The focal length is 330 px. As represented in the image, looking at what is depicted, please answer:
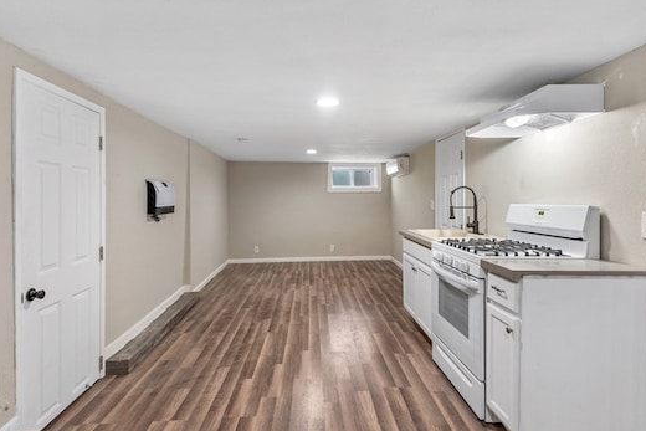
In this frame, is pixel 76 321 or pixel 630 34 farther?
pixel 76 321

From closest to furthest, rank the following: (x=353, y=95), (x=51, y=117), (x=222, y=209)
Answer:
(x=51, y=117)
(x=353, y=95)
(x=222, y=209)

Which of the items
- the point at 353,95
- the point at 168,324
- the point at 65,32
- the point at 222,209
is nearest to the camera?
the point at 65,32

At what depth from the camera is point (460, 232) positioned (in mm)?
3760

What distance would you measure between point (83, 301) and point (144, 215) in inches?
46.3

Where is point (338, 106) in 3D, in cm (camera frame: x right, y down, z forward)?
(13, -96, 291)

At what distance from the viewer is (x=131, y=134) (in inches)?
118

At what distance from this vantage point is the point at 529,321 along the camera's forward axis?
5.78 feet

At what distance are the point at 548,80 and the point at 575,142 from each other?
1.55 ft

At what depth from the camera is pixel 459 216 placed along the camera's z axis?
13.7ft

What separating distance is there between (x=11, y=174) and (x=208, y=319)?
2.57 m

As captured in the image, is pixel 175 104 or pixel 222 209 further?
pixel 222 209

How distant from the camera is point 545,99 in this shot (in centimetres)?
204

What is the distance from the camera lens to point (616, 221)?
77.2 inches

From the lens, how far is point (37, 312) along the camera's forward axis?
1905mm

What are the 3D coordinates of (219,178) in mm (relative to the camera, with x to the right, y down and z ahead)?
(-2025, -728, 6397)

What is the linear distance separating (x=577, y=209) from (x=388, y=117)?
1822 millimetres

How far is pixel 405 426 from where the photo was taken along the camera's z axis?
203 cm

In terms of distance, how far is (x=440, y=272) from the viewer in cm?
267

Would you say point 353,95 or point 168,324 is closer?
point 353,95

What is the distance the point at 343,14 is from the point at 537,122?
1576 millimetres

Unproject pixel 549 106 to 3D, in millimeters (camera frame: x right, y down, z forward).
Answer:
(1358, -658, 2034)

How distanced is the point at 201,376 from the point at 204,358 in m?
0.32
